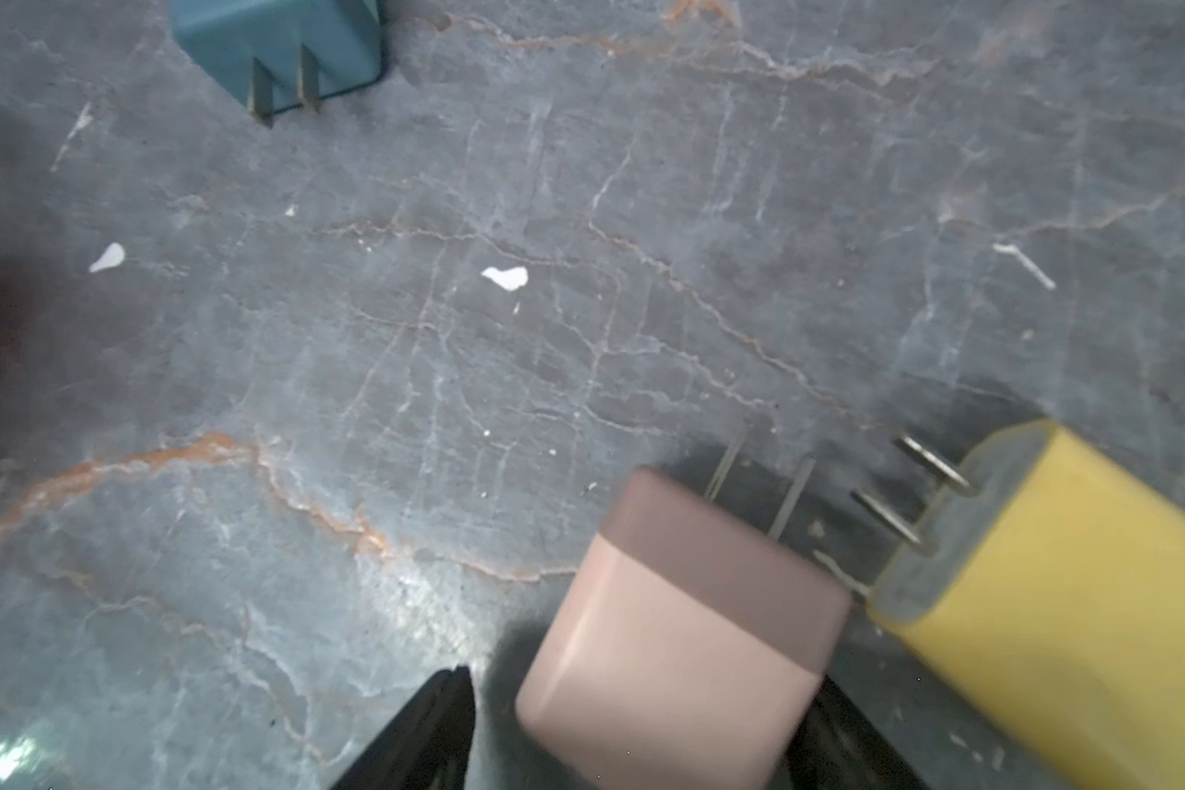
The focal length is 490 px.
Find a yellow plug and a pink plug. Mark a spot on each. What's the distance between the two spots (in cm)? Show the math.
Yellow plug: at (1104, 661), depth ≈ 6.9 cm
Pink plug: at (683, 661), depth ≈ 7.7 cm
Difference across the image ≈ 5.8 cm
Depth difference = 7.7 − 6.9 = 0.8 cm
Distance = √(difference across the image² + depth difference²) = √(5.8² + 0.8²) = 5.9 cm
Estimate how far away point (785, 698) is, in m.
0.074
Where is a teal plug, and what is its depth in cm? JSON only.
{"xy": [280, 34], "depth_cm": 11.9}
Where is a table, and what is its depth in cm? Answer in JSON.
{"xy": [622, 241], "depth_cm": 11.9}
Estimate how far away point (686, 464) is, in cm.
10.8
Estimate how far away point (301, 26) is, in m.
0.118
